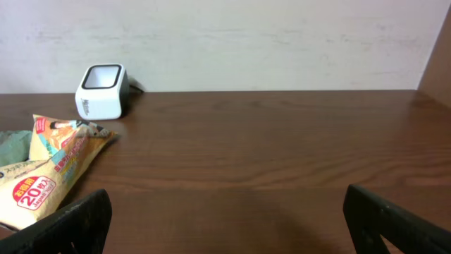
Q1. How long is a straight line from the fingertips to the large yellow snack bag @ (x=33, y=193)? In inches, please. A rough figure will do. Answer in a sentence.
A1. The separation between the fingertips and the large yellow snack bag @ (x=33, y=193) measures 11in.

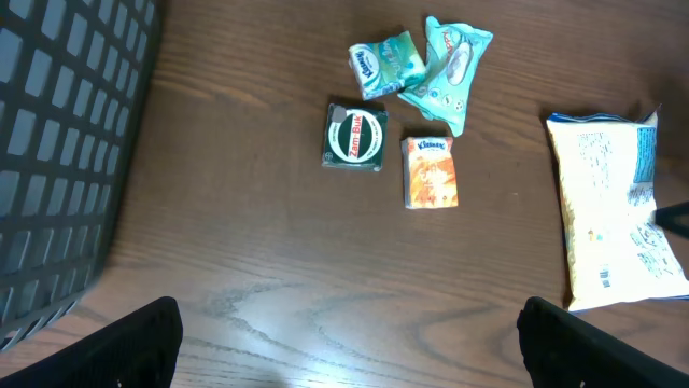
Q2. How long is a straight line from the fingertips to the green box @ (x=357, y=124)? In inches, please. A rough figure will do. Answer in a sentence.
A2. The separation between the fingertips and the green box @ (x=357, y=124) measures 11in.

